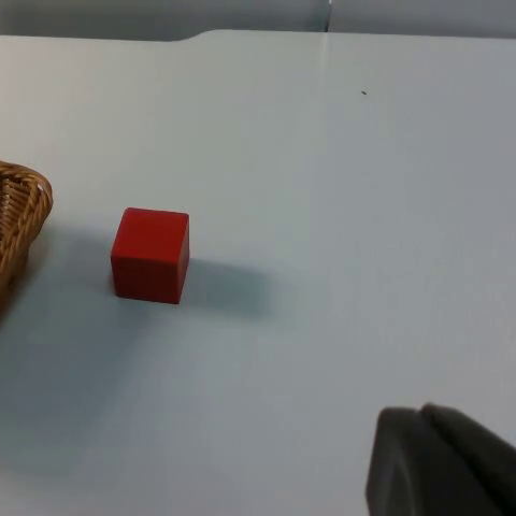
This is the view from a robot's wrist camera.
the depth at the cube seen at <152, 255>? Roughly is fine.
~0.46 meters

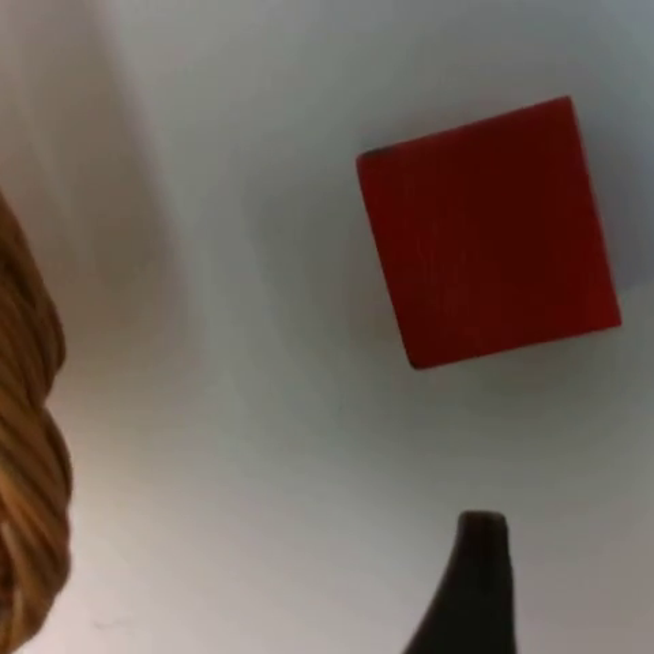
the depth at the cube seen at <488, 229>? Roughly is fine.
~0.18 meters

